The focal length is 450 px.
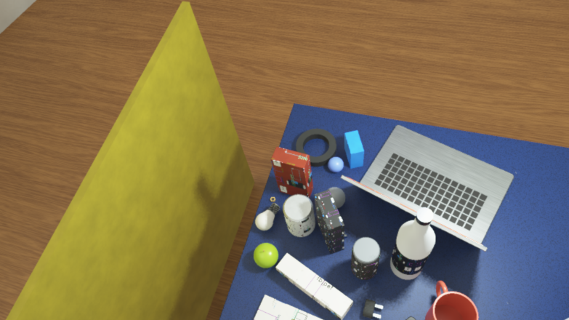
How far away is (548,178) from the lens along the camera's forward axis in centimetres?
118.9

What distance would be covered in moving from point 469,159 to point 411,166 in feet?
0.51

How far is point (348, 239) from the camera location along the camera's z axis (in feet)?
3.82

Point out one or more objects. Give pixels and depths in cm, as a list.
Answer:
- ball [336,164]: 123.5 cm
- bottle [413,246]: 92.8 cm
- box [292,172]: 112.2 cm

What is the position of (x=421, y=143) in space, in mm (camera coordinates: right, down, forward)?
(380, -45, 1271)

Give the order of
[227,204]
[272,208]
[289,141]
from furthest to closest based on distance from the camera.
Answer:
[227,204] > [289,141] > [272,208]

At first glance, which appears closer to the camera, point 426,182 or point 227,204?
point 426,182

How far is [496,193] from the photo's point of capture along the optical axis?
3.840 ft

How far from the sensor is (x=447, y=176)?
1.21 meters

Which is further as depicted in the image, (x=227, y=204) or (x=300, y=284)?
(x=227, y=204)

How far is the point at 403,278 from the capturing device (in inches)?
42.97

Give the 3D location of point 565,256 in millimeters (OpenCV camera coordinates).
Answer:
(667, 229, 1084)

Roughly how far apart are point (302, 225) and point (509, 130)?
1.34 metres

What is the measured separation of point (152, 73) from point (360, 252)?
2.086 ft

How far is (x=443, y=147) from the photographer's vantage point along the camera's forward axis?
1.26m

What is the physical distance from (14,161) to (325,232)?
1.88m

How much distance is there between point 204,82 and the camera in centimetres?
135.2

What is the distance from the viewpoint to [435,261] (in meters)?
1.11
